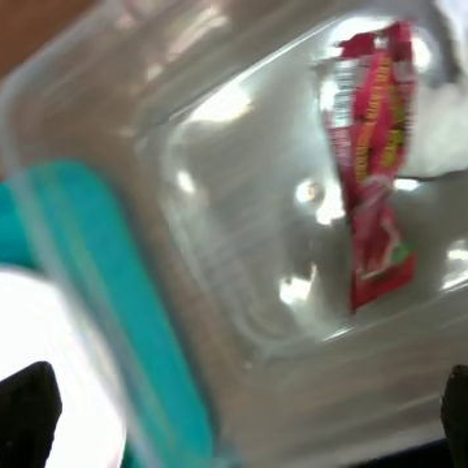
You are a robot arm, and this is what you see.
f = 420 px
How far off is the red wrapper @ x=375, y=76 from the fingertips in each gripper direction (cm)? Tell me briefly. Answer: Travel 5.8 cm right, 5.6 cm up and 13.5 cm forward.
